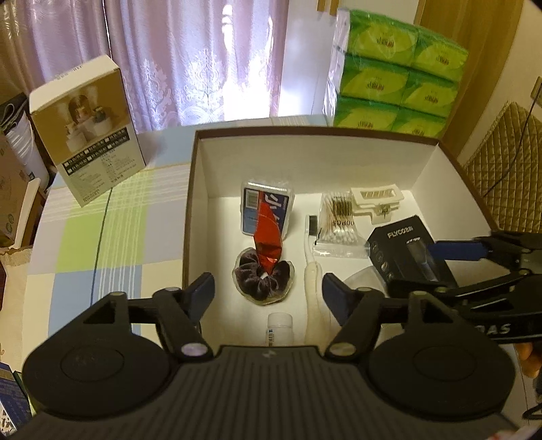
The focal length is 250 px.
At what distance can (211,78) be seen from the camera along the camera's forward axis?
1126 mm

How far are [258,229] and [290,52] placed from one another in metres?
1.149

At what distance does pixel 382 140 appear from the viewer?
11.75 inches

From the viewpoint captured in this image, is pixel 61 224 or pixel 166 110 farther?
pixel 166 110

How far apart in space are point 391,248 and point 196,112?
1.298 meters

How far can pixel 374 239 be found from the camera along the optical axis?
11.50 inches

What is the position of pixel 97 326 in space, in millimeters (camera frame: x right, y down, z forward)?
(-54, 34, 60)

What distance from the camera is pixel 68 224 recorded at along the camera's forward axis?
0.302 meters

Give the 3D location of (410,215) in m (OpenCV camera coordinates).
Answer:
(0.227, -0.002, 0.362)

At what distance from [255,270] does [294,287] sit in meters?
0.057

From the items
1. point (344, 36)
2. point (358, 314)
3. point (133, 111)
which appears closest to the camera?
point (358, 314)

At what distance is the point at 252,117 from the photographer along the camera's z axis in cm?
134.7

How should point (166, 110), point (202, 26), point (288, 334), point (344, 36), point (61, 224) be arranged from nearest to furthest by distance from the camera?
point (288, 334)
point (61, 224)
point (344, 36)
point (202, 26)
point (166, 110)

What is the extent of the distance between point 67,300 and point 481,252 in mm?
472

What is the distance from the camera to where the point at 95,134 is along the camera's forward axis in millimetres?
272

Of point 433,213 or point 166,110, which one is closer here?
point 433,213

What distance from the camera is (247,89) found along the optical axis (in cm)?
121.0

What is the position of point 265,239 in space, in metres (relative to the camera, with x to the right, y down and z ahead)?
(-0.003, 0.022, 0.242)

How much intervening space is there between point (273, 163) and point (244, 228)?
8.9cm

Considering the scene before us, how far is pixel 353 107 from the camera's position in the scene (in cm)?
42.3

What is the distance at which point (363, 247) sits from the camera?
311 mm

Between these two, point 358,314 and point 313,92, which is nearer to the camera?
point 358,314

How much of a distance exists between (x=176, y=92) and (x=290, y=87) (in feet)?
1.958
